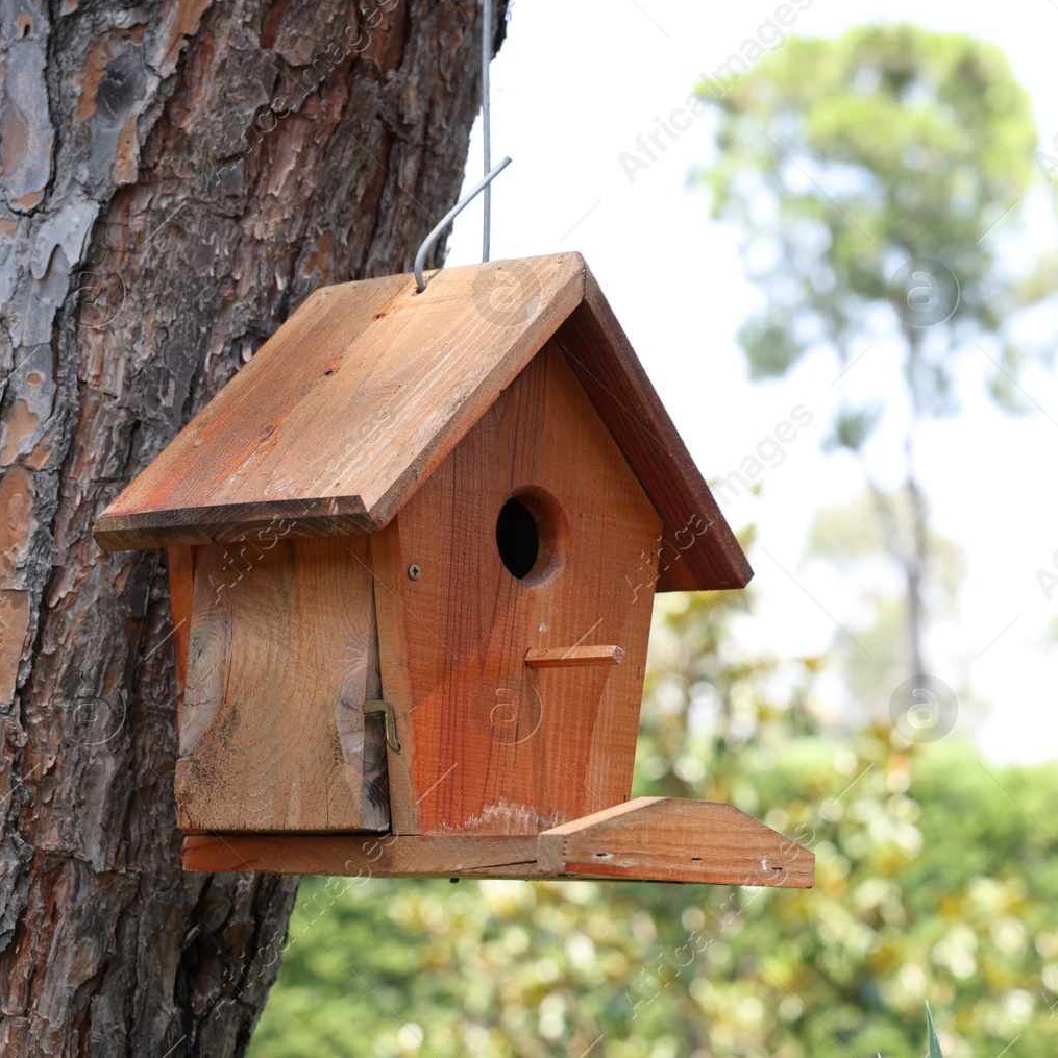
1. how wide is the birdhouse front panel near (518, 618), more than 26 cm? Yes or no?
No.
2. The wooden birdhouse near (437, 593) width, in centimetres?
21.2 cm.
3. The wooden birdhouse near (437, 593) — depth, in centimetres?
76.7 cm.
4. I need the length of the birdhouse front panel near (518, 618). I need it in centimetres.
18.8 cm.
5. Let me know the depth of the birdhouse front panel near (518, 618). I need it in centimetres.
79.9 cm.
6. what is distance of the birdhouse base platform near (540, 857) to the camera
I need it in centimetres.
72.2 cm.
